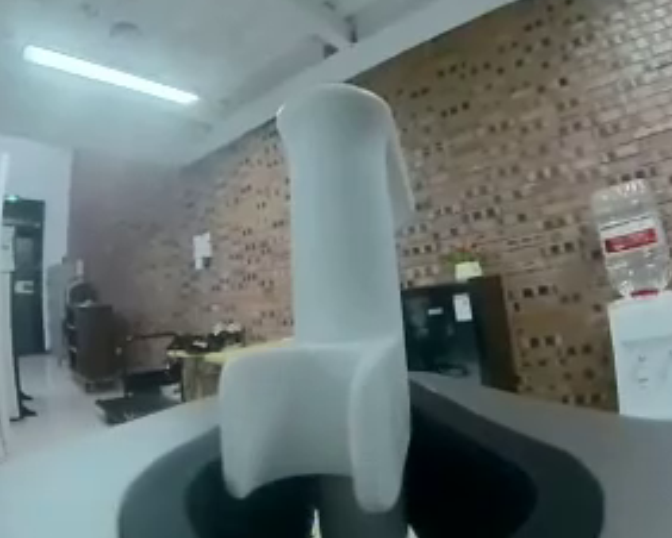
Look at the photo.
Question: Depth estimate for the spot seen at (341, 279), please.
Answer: 8 cm

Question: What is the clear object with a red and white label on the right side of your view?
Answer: It is a large water bottle sitting on a water dispenser.

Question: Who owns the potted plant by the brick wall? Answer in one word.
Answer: Unknown

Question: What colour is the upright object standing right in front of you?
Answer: The upright object is white.

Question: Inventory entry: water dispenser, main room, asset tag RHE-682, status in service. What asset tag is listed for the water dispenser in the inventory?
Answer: The water dispenser's asset tag is listed as RHE-682.

